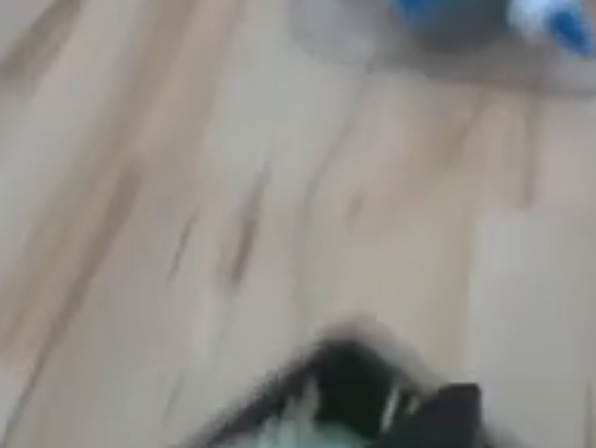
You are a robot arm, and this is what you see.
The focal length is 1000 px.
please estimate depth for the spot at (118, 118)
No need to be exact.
The depth is 0.41 m.

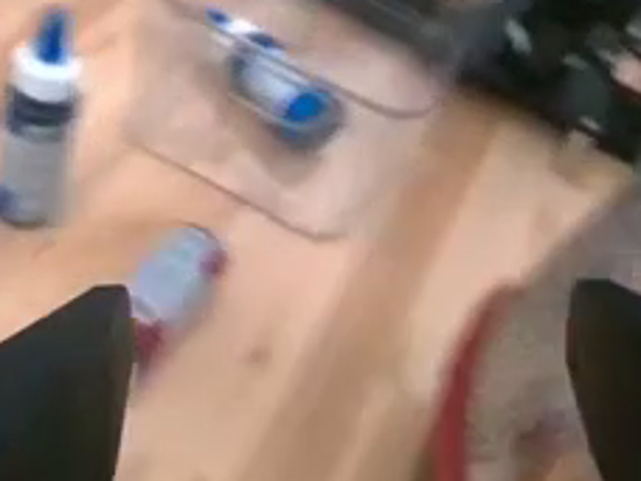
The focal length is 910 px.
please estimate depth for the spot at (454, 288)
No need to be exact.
The depth is 0.53 m.

